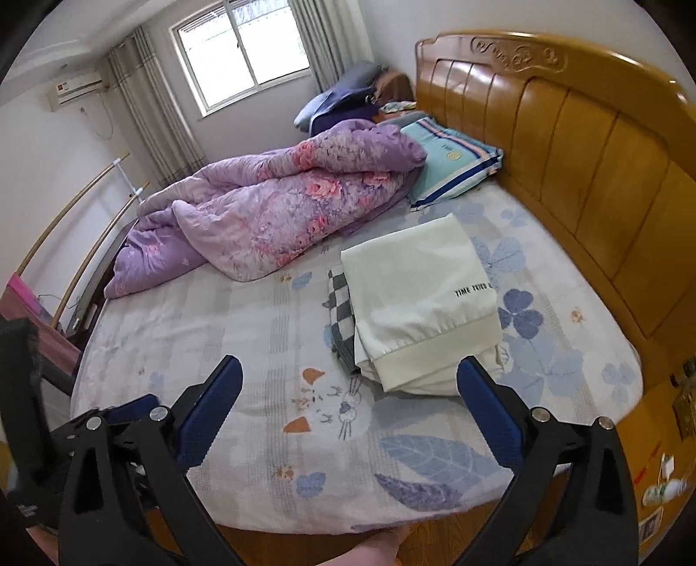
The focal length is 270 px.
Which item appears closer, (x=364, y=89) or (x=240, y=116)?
(x=364, y=89)

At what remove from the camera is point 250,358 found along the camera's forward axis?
57.5 centimetres

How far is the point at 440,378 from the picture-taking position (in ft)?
1.35

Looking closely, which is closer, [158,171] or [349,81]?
[349,81]

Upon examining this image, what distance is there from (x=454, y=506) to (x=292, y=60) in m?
3.37

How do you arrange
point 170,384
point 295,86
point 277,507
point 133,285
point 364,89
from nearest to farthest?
1. point 277,507
2. point 170,384
3. point 133,285
4. point 364,89
5. point 295,86

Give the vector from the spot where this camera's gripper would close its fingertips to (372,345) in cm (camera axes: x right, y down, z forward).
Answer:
(4.1, 6.3, 32.7)

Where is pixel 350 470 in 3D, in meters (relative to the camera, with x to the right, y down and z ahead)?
(0.004, 0.305, 0.378)

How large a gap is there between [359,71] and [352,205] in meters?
1.92

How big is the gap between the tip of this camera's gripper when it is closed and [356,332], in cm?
37.5

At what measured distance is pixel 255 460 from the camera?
412mm

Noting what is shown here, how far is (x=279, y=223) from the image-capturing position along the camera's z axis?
0.76 meters

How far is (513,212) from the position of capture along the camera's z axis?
27.72 inches

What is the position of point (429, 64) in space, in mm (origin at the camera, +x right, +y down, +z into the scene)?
(408, -1117, 962)

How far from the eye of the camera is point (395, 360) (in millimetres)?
432

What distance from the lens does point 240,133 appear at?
2.53m

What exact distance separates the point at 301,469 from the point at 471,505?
0.29 meters

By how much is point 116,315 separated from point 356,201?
1.13 m

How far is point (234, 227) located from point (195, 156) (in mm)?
2587

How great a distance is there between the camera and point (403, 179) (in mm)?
846

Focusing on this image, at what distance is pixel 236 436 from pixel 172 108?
10.644ft

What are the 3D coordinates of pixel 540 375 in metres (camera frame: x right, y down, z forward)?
(0.358, 0.164, 0.391)

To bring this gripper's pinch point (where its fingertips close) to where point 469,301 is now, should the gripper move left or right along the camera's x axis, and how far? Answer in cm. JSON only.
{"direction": "right", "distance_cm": 20.2}

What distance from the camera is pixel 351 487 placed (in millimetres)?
356

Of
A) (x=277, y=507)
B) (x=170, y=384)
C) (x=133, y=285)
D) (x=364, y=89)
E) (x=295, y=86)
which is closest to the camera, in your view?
(x=277, y=507)

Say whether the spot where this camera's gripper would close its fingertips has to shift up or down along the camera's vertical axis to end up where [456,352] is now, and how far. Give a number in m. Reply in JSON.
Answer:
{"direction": "down", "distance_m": 0.069}

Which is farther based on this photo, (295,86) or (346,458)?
(295,86)
